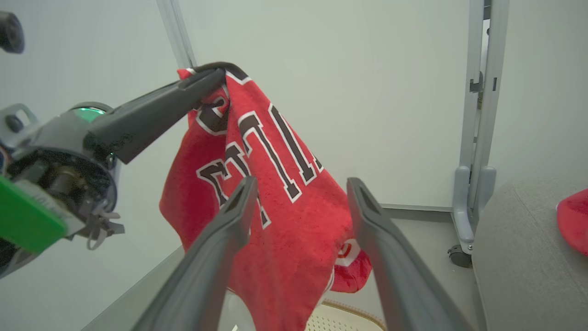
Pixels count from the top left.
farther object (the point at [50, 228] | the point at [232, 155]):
the point at [232, 155]
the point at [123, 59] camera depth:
26.8 inches
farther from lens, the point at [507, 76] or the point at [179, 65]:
the point at [179, 65]
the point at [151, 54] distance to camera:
29.7 inches
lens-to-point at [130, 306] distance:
28.7 inches
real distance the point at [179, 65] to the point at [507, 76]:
40.7 inches
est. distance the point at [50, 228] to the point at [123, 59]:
31.6 inches
